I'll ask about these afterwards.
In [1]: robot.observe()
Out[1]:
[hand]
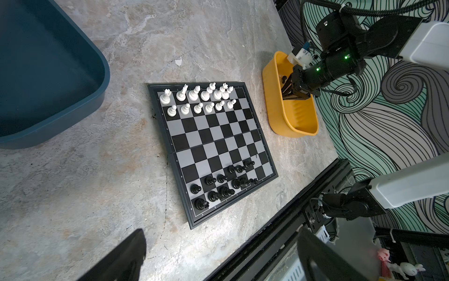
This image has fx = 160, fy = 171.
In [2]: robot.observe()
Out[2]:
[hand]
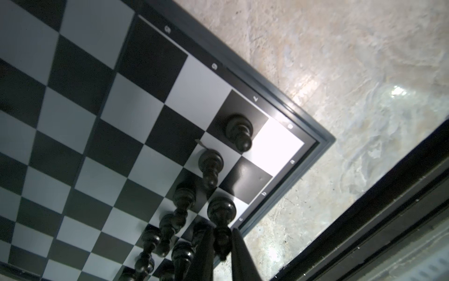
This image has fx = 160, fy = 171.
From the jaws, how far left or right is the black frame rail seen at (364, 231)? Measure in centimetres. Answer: 14.0 cm to the right.
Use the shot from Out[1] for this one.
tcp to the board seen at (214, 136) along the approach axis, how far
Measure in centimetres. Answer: 24.2 cm along the approach axis.
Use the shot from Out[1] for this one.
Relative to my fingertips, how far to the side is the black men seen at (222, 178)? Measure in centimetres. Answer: Probably 0.5 cm to the right.
